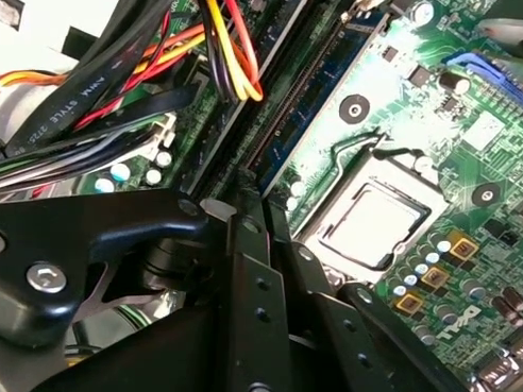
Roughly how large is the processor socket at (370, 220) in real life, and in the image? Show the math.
True span ≈ 5.5 cm
Endpoints: (331, 267), (413, 170)
Apparent span = sqrt((413 - 331)^2 + (267 - 170)^2) = 127 px
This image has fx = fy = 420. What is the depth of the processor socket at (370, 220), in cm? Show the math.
Distance = focal length * true span / apparent span = 420 * 5.5 / 127 = 18.2 cm
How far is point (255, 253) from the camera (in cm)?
11.1
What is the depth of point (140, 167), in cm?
17.1
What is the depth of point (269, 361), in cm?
7.3
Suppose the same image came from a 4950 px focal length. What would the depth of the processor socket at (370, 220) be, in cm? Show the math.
Distance = focal length * true span / apparent span = 4950 * 5.5 / 127 = 214.4 cm
